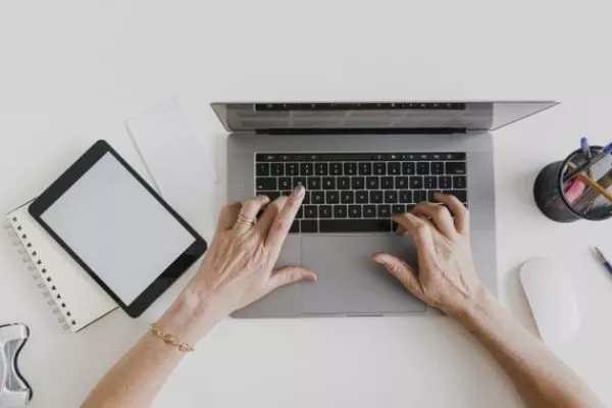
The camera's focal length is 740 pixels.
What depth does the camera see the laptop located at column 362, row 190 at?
93.5cm
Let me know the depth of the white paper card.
94.5cm
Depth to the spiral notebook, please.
93.1cm
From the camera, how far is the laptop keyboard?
93.5cm
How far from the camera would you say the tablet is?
92.8cm
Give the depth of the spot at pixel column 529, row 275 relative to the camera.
93.3cm
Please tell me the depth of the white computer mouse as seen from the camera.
92.7cm
